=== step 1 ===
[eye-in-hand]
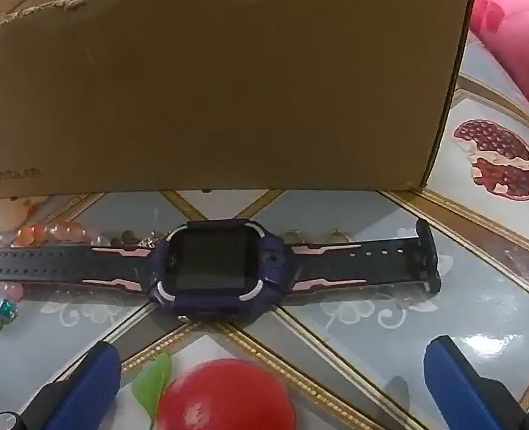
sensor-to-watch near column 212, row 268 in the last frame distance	142 mm
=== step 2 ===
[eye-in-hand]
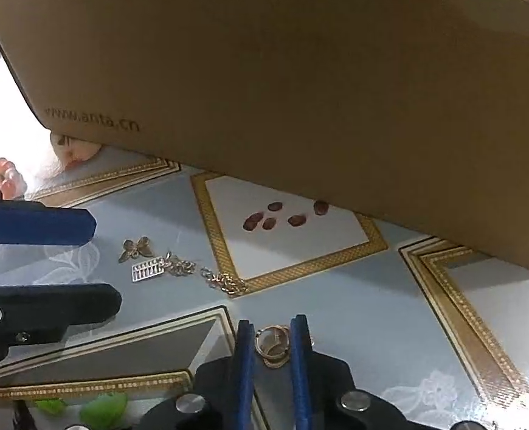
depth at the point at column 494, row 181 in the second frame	113 mm
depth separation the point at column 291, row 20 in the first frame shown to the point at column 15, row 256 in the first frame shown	50 mm
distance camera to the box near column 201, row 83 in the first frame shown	134 mm
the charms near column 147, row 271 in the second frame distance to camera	147 mm
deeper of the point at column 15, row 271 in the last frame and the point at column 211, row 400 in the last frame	the point at column 15, row 271 in the last frame
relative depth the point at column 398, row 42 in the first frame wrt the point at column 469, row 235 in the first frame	-41 mm
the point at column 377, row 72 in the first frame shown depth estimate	123 mm
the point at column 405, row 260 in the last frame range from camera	145 mm
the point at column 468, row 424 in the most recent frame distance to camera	64 mm
